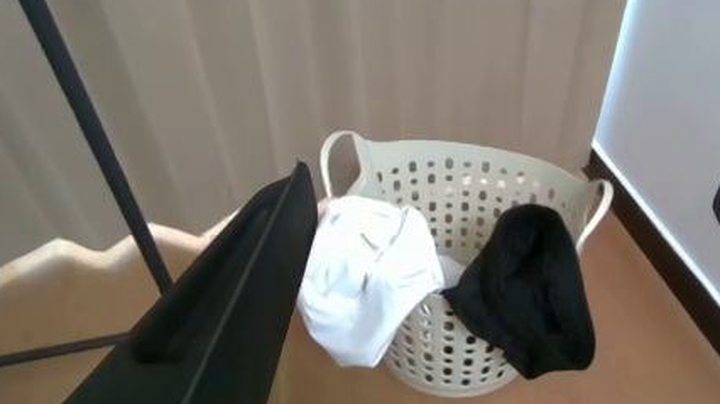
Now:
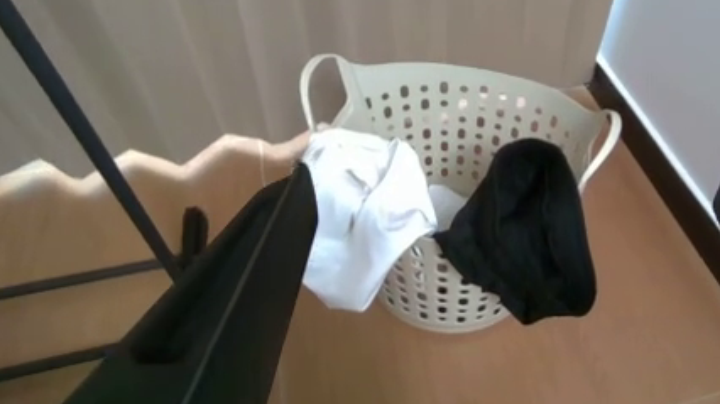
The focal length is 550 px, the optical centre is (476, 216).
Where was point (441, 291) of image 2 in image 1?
[448, 351]
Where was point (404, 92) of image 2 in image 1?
[412, 167]
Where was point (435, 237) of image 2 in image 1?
[443, 293]
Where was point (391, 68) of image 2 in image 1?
[401, 145]
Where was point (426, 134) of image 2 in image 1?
[432, 207]
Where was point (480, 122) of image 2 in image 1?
[483, 196]
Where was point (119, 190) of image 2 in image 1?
[147, 250]
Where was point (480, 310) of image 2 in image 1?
[485, 372]
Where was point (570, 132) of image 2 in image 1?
[567, 203]
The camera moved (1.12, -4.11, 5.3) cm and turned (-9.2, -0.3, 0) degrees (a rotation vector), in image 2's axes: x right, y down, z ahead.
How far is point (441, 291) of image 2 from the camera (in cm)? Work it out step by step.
Match in image 1: (448, 351)
Lens distortion: small
Without the rotation = (448, 351) rotated by (9.2, 0.3, 0) degrees = (452, 260)
Disparity in y = 260 - 291 = -31 px
Pixels from centre = 260 - 216 = 44 px
Depth = (focal length · move down - pixels from centre · move ahead) / disparity = (550 · (-4.11) - 44 · 5.3) / (-31) = (-2260.5 - 233.2) / (-31) = -2493.7 / (-31) = 80.4 cm
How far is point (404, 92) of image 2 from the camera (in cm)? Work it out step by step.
Match in image 1: (412, 167)
Lens distortion: small
Without the rotation = (412, 167) rotated by (9.2, 0.3, 0) degrees = (413, 76)
Disparity in y = 76 - 92 = -16 px
Pixels from centre = 76 - 216 = -140 px
Depth = (focal length · move down - pixels from centre · move ahead) / disparity = (550 · (-4.11) - (-140) · 5.3) / (-16) = (-2260.5 - (-742)) / (-16) = -1518.5 / (-16) = 94.9 cm
